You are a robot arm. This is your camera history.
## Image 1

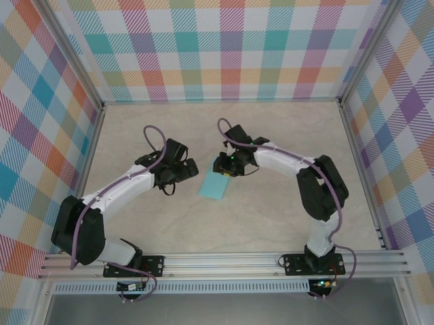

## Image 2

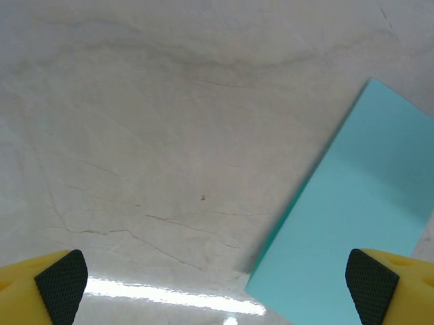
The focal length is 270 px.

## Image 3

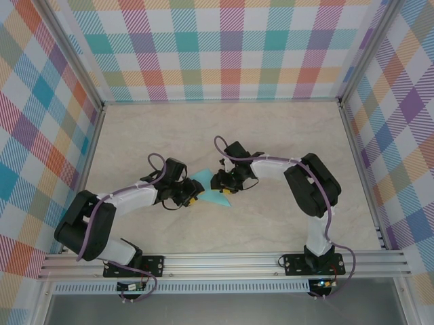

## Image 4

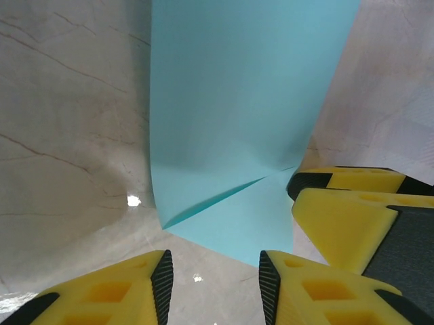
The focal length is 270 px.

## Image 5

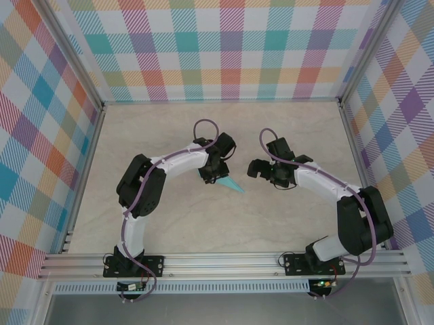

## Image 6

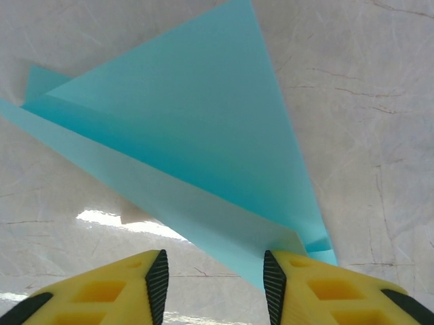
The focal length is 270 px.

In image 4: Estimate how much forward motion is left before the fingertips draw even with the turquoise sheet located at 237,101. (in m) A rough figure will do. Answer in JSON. {"estimate_m": 0.04}
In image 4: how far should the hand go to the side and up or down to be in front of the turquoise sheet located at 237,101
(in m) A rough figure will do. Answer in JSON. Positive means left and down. {"left_m": -0.01, "down_m": -0.05}
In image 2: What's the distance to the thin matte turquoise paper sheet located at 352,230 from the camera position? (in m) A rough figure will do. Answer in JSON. {"estimate_m": 0.22}
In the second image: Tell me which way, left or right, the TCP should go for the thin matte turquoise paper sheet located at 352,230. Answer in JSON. {"estimate": "right"}
